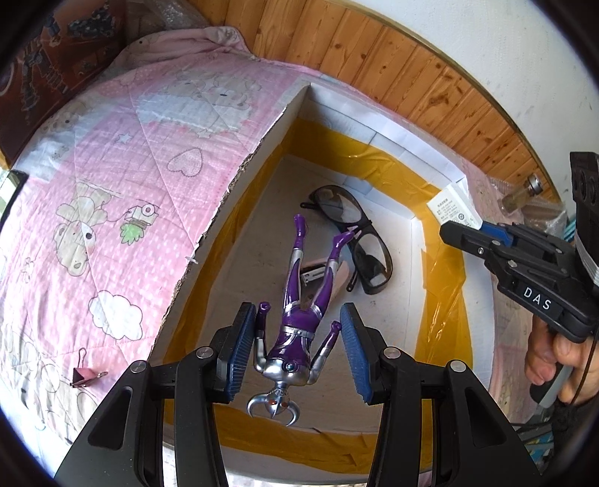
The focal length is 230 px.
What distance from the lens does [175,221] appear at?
224 mm

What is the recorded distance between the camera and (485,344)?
0.138 metres

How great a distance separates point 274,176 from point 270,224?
69 mm

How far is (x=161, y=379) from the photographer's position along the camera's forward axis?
6.5 cm

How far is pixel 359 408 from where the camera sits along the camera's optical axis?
0.639ft

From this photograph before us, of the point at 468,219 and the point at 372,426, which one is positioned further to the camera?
the point at 372,426

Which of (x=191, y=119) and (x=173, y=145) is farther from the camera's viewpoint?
(x=191, y=119)

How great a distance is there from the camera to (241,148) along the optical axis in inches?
11.48

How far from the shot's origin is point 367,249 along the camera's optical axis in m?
0.271

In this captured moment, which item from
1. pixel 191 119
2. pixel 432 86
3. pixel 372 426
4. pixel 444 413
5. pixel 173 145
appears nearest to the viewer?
pixel 444 413

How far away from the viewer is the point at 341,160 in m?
0.278

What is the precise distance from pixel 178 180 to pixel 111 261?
124 millimetres

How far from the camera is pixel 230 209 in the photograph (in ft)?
0.420

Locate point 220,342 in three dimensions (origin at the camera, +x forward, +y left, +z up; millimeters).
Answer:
(88, 32, -40)

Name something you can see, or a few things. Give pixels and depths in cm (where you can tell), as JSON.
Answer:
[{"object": "pink quilt", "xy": [112, 194], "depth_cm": 20.9}, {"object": "pink binder clip", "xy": [84, 377]}]

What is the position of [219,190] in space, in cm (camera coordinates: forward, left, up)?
(25.5, 9.0, 6.8)

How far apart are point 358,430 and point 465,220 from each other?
8.94 inches

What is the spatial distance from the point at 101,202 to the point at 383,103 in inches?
25.72
